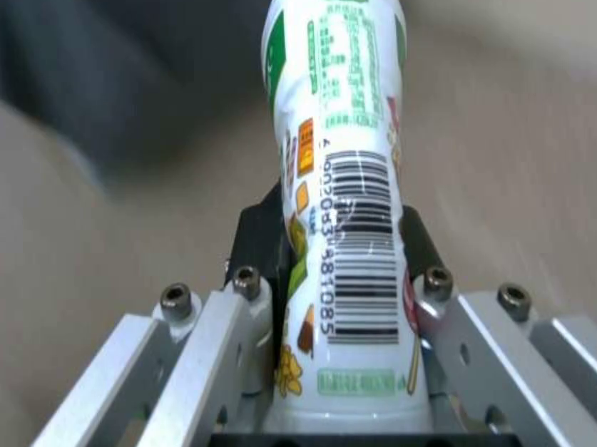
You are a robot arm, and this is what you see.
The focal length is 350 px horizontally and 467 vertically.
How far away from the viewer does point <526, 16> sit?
26.4 inches
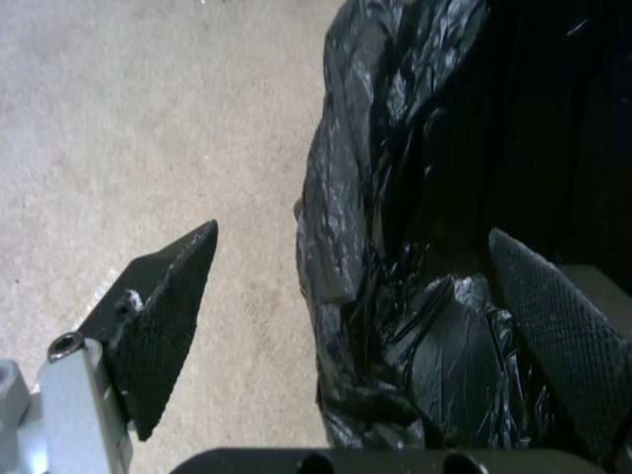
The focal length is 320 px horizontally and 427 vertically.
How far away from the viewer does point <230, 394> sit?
12.4 inches
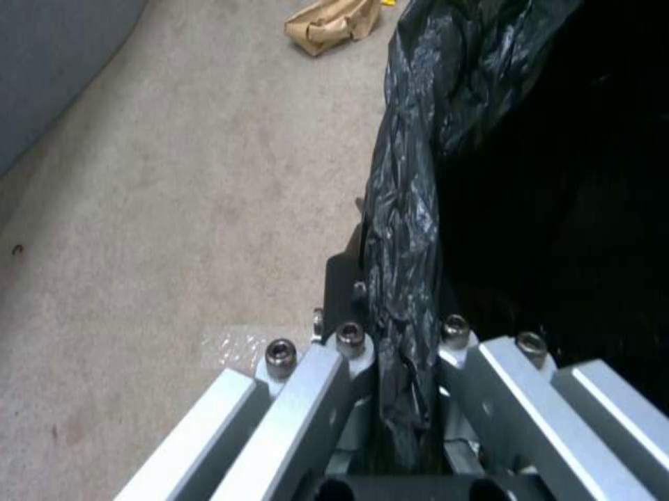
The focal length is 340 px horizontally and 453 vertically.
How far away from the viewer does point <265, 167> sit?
22.3 inches
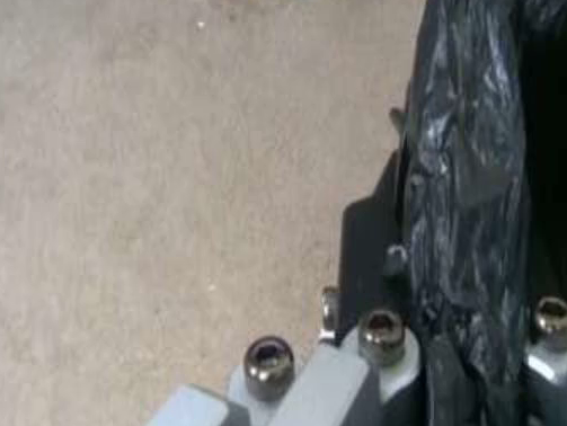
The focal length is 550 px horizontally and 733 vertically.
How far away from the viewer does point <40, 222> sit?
19.7 inches
